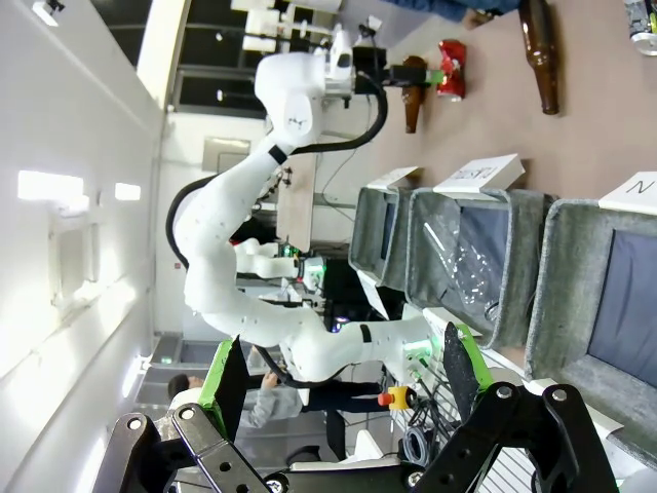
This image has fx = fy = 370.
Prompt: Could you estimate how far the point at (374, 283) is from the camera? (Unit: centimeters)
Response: 84.2

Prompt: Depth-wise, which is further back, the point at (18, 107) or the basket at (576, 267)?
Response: point at (18, 107)

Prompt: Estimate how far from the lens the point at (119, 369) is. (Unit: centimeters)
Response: 352.6

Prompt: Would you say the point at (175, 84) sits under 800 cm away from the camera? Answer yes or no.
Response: yes

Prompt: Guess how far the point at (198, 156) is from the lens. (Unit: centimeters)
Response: 511.0

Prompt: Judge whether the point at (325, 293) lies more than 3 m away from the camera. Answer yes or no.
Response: no

